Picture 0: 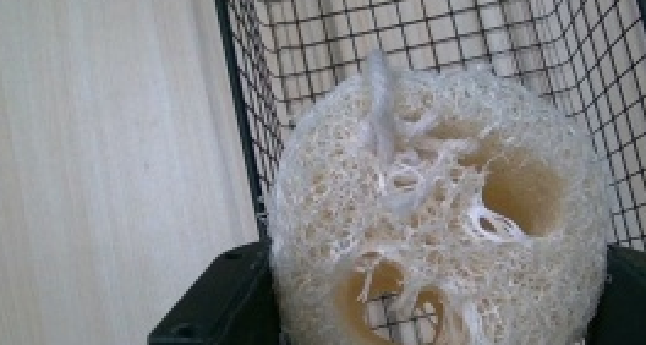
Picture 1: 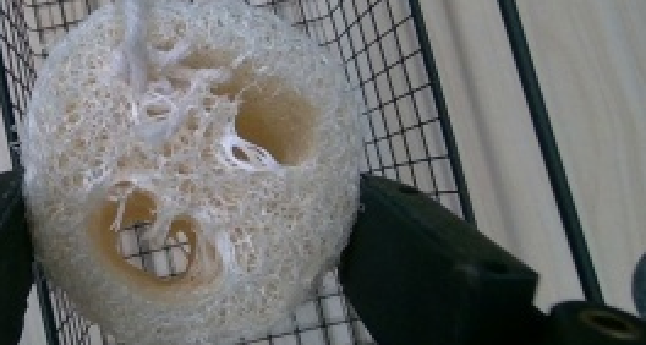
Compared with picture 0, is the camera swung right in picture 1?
yes
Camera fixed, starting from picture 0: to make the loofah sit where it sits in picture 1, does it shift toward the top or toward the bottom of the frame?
toward the top
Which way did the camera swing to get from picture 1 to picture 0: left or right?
left
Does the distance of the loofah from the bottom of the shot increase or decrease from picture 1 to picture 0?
decrease
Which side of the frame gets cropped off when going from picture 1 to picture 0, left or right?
right
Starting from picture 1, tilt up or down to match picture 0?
up
